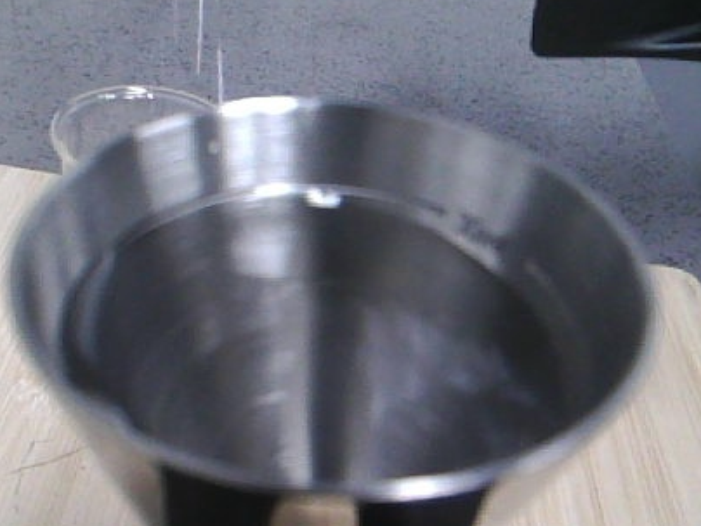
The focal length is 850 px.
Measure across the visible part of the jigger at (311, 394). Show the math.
Physical span ≈ 5.0 cm
Edge pixels: (117, 488), (630, 241)
Span in the image = √((630 - 117)² + (488 - 241)²) = 569 px
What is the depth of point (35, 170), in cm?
31.3
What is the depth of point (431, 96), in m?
0.44
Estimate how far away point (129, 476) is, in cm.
6.1
